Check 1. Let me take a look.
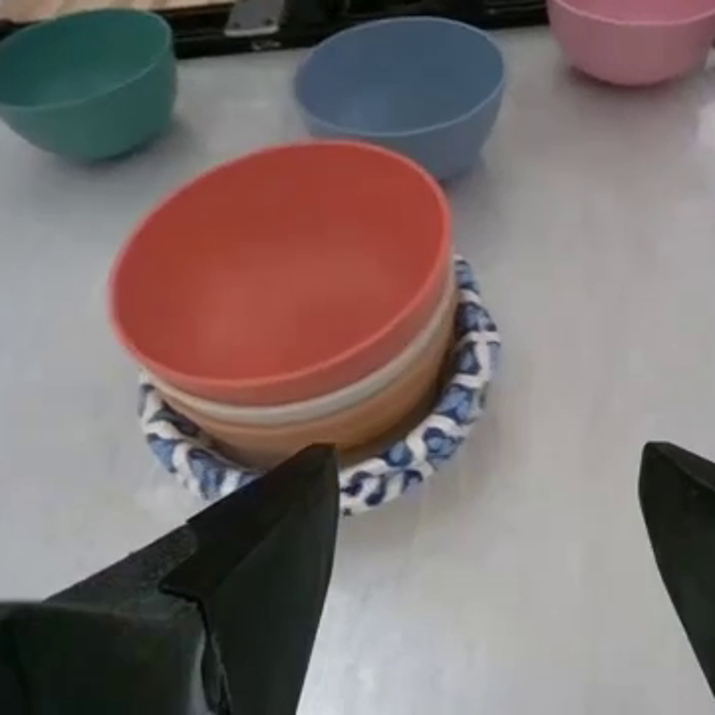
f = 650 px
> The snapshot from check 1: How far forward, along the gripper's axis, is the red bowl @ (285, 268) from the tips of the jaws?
26 cm
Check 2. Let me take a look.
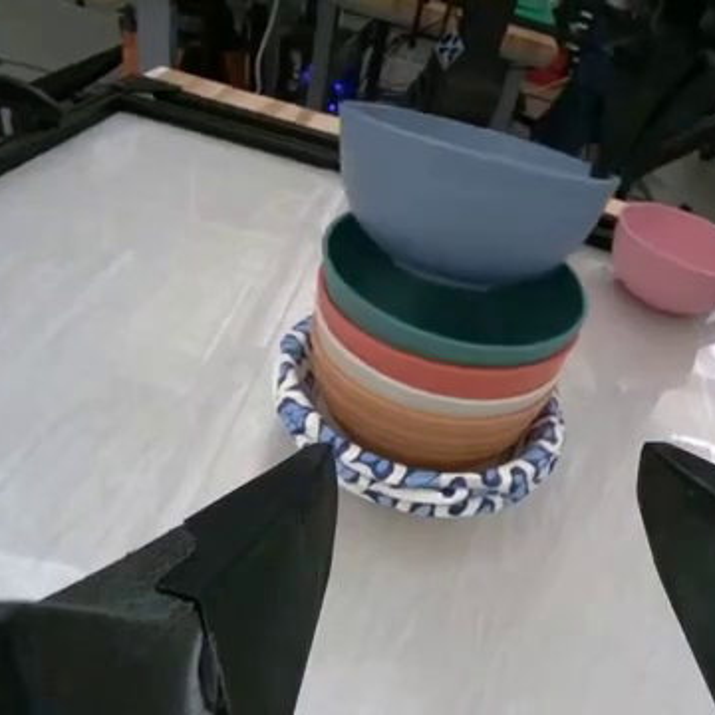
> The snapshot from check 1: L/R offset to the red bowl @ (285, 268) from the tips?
left by 9 cm
